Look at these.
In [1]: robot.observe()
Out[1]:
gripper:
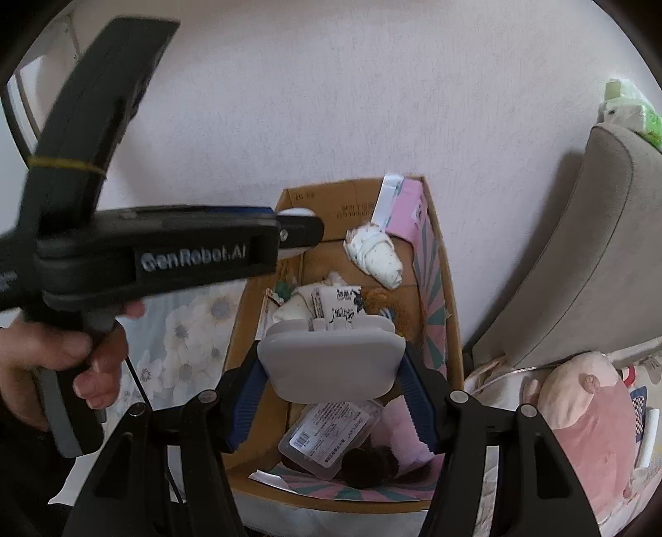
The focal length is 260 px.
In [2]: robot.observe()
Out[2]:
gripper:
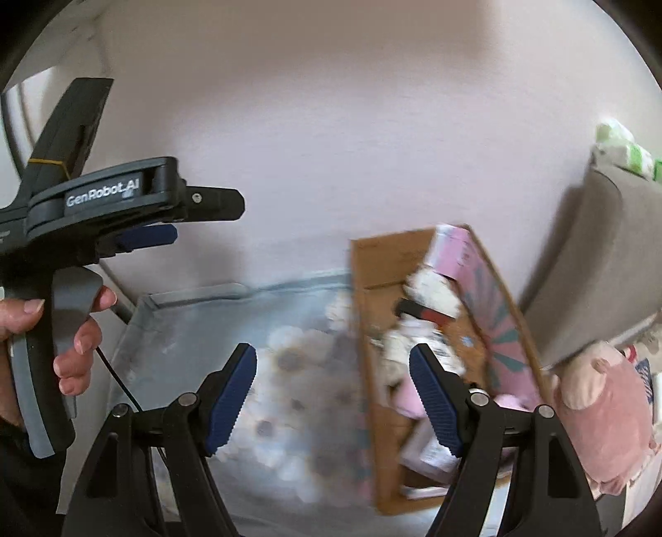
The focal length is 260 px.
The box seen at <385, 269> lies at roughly 37.9 centimeters from the camera.
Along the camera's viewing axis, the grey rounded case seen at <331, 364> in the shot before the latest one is 10.4 centimeters out.
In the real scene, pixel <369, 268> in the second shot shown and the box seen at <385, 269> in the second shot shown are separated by 2.5 centimeters, point to point.
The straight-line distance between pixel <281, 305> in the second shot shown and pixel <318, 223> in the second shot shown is 15.6 centimeters.
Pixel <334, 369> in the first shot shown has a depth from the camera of 10.7 centimeters.
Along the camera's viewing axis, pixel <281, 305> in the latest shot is 42.1 centimeters out.
